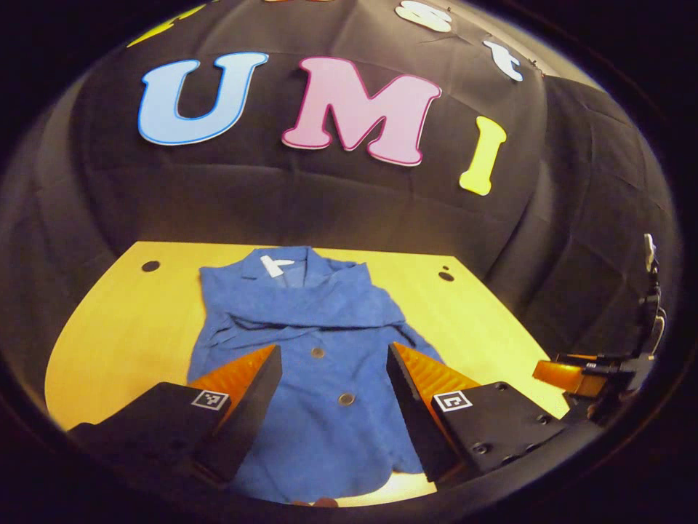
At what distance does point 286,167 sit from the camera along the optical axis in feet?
1.694

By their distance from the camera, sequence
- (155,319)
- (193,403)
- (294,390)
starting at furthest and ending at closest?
(155,319), (294,390), (193,403)

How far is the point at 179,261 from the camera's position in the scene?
500 millimetres

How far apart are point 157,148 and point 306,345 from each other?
25.20 inches

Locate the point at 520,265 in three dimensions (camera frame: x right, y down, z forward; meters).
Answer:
(0.694, 0.009, 0.756)

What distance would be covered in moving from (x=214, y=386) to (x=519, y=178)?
40.13 inches

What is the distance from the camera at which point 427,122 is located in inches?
19.27

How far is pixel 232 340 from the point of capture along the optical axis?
326 millimetres

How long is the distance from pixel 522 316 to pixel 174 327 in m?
1.094

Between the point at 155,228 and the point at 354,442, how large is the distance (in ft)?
2.502

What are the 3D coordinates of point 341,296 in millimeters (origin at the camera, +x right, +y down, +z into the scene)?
(-15, 77, 453)

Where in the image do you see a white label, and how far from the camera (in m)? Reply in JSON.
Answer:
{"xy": [271, 265], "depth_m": 0.552}

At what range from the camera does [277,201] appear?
0.574 meters

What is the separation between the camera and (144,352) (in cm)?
25.0

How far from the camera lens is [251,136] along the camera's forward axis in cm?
44.2

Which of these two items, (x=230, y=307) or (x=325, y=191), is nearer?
(x=230, y=307)

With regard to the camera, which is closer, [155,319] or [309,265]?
[155,319]

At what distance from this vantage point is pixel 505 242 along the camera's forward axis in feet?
2.800
